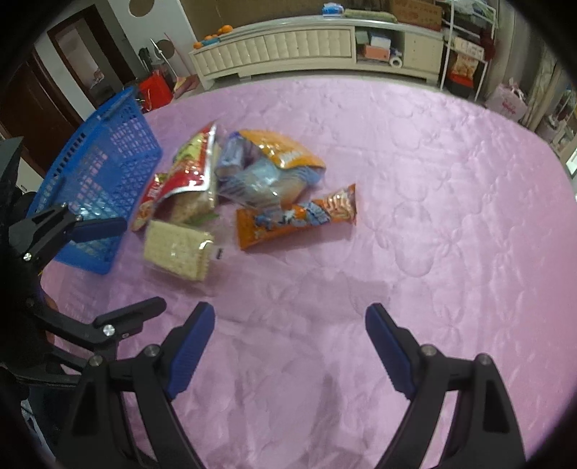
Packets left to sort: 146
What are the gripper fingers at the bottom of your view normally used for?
Grasping and holding objects
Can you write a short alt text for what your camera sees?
Robot grippers reach over a pale tabletop with a small pile of wrapped packets on it.
Find the distance between the table at <432, 180> and the camera. I need it in cm. Digits only.
18.1
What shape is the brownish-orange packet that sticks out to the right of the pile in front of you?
It is long and narrow, like a bar.
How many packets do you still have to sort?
I have 146 packets left to sort.
For this image, is the camera closer to the cracker pack at <176, 249> or not, when compared with the spot at pixel <285, 420>?
No.
please estimate depth for the orange wrapper at <295, 220>
I need it in cm. Digits only.
17.3
